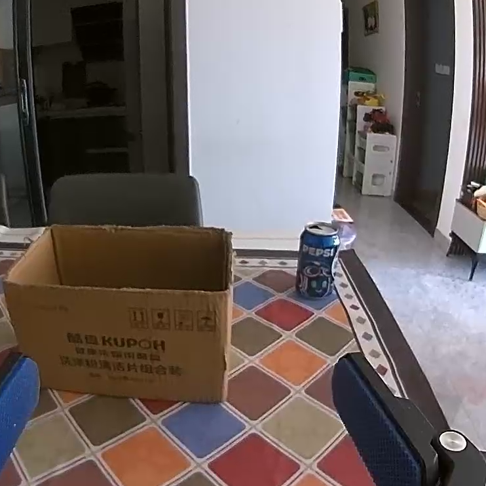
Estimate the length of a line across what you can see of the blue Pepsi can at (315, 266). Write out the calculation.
Physical span ≈ 12.1 cm
Edges: (311, 299), (322, 222)
Apparent span = √((322 − 311)² + (299 − 222)²) = 78 px
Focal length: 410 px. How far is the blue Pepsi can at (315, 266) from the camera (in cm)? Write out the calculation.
Distance = focal length × physical span ÷ apparent span = 410 × 12.1 ÷ 78 = 63.6 cm
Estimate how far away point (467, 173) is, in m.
2.132
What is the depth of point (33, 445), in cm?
36.2
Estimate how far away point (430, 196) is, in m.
2.868
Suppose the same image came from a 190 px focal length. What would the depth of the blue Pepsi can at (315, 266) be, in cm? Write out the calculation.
Distance = focal length × physical span ÷ apparent span = 190 × 12.1 ÷ 78 = 29.5 cm
